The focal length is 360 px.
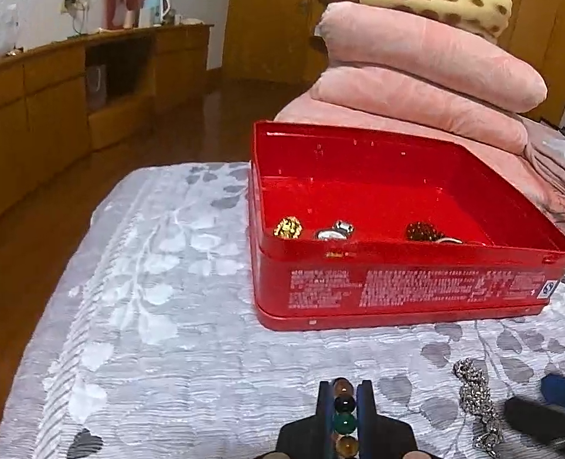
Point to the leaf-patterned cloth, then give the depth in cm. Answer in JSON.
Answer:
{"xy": [156, 344], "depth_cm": 20.0}

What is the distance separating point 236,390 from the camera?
0.588 feet

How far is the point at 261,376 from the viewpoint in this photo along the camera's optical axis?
0.616 ft

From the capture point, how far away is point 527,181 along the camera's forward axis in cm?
74.6

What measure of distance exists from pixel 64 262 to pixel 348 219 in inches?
39.96

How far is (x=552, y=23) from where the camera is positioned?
2234 mm

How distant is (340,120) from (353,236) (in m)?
0.595

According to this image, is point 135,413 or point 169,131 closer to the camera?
point 135,413

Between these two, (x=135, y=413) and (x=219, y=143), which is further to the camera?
(x=219, y=143)

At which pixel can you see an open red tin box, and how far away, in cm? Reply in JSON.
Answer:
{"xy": [402, 285], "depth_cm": 20.6}

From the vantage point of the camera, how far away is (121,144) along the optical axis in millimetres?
1805

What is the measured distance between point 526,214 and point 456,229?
8.3cm

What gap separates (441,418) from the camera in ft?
0.543

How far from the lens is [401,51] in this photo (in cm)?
82.5

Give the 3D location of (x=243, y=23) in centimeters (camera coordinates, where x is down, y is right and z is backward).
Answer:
(-227.8, -51.1, -347.6)

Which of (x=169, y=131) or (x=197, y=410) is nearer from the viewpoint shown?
(x=197, y=410)

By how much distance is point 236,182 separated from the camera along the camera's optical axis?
0.390 m

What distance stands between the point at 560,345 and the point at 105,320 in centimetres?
34.0

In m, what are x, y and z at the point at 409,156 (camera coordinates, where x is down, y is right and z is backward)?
(-0.091, 0.146, -0.403)

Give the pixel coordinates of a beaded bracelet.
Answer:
(345, 447)
